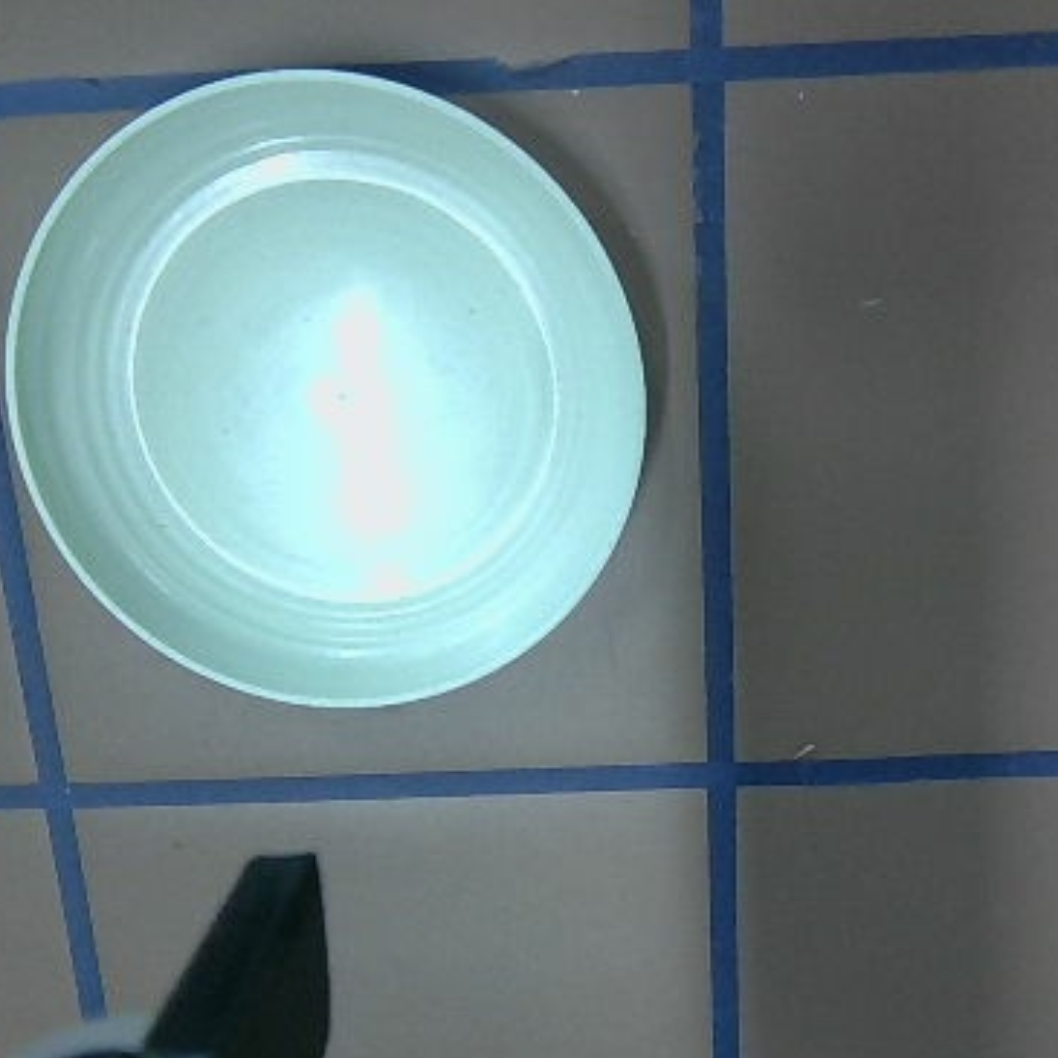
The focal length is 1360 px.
breadth of the plate ... 19.7 cm
